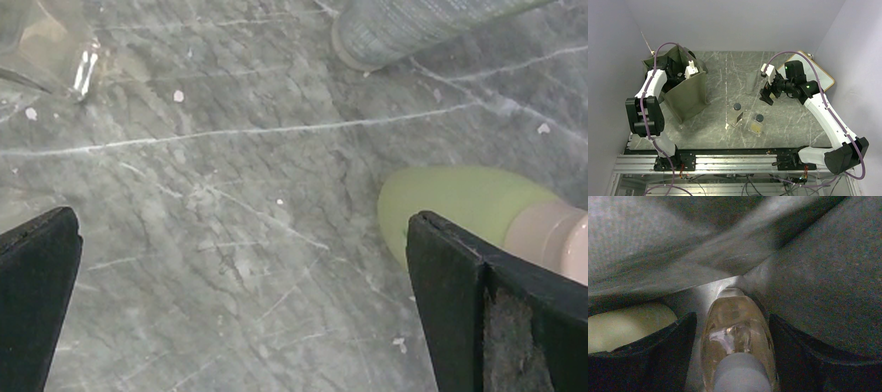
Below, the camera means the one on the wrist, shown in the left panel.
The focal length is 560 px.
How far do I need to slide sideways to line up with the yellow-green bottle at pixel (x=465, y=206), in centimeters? Looks like 10.4 cm right.
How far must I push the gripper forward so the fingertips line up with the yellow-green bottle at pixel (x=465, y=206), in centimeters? 7.3 cm along the approach axis.
